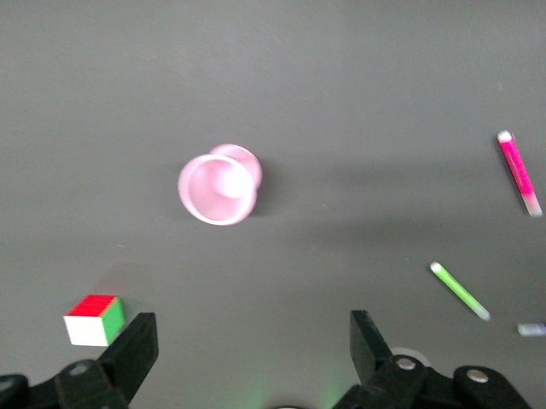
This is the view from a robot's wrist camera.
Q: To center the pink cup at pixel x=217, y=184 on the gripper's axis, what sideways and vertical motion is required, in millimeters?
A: Go 77 mm to the left and 68 mm up.
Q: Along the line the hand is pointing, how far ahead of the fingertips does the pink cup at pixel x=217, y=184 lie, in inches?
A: Approximately 13.4 in.
